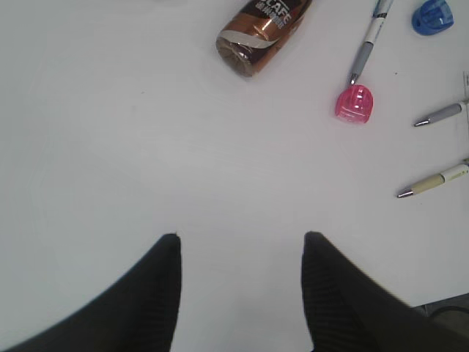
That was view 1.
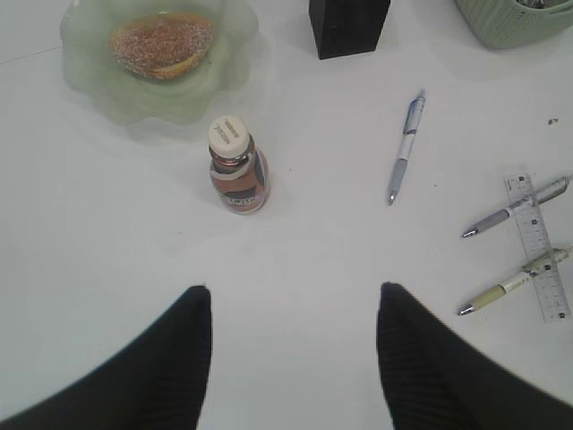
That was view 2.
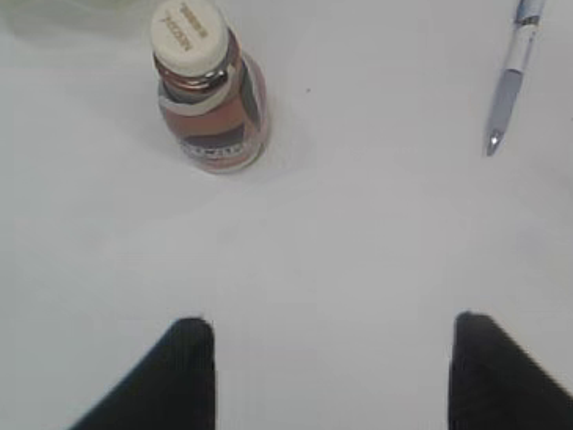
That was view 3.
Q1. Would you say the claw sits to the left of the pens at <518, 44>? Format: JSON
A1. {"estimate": true}

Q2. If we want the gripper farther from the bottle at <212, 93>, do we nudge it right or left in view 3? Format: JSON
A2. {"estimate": "right"}

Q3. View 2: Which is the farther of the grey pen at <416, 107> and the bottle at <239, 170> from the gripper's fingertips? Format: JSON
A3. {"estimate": "grey pen"}

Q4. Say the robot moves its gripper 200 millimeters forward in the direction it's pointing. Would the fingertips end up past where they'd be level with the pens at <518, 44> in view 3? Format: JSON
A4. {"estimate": false}

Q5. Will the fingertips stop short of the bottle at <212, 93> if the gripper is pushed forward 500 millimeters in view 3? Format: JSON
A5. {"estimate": false}

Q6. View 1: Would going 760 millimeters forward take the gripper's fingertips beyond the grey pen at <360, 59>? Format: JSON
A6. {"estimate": true}

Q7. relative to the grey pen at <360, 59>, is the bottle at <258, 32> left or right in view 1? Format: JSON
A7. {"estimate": "left"}

